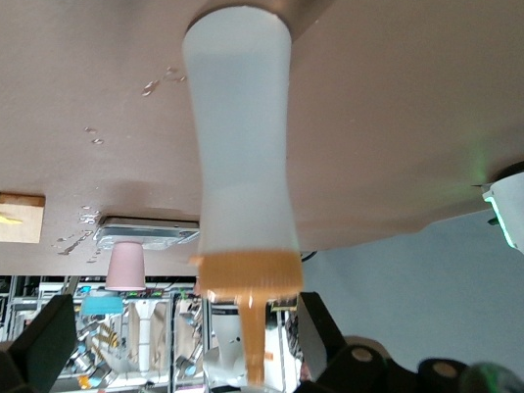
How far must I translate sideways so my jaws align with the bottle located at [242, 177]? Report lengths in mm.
Should be 26 mm right.

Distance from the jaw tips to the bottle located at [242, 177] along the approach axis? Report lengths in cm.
3.3 cm from the fingertips.

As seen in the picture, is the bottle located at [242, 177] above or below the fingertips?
The bottle located at [242, 177] appears above the fingertips in the picture.

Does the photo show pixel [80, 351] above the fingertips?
No.

